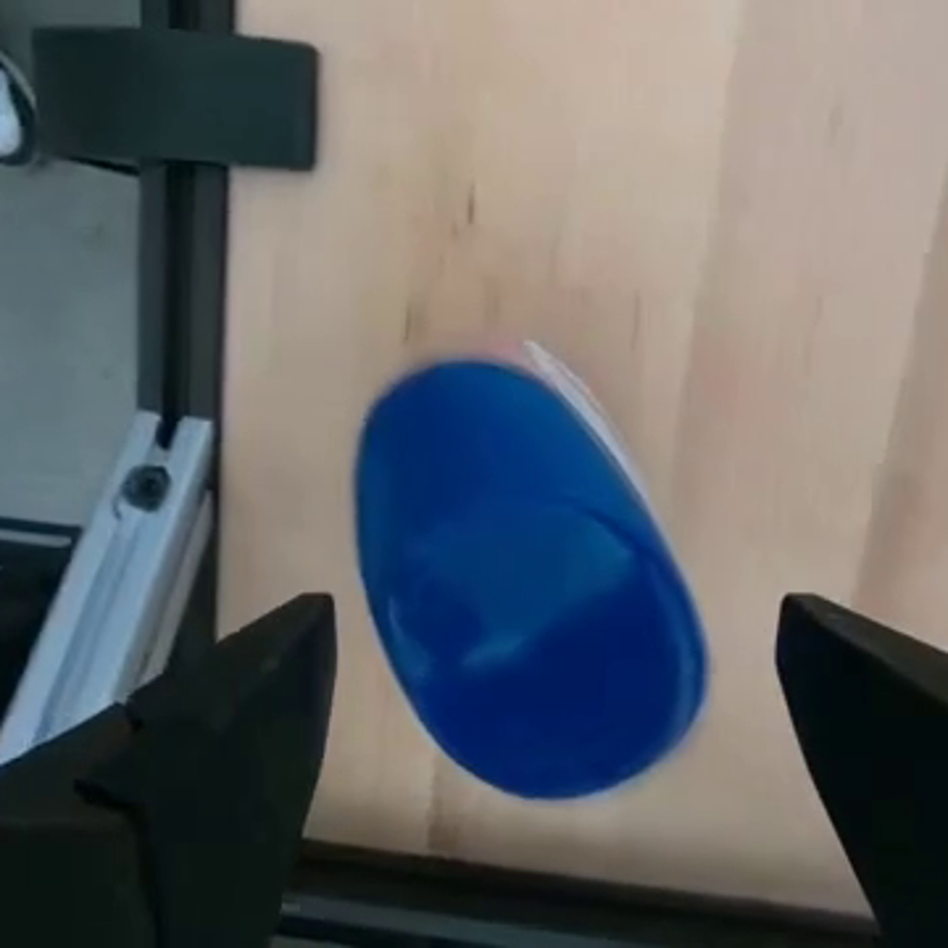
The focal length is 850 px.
to point at the black frame rail how must the gripper move in left right and up down
Answer:
79 millimeters to the left, 17 millimeters up
What's the offset between my fingertips and the blue-capped bottle, per axis of my own frame?
Answer:
4 millimeters to the left, 1 millimeter up, 1 millimeter back
Ignoring left-right and up-down, how far ahead of the fingers along the approach axis is the black frame rail?
Answer:
97 millimeters
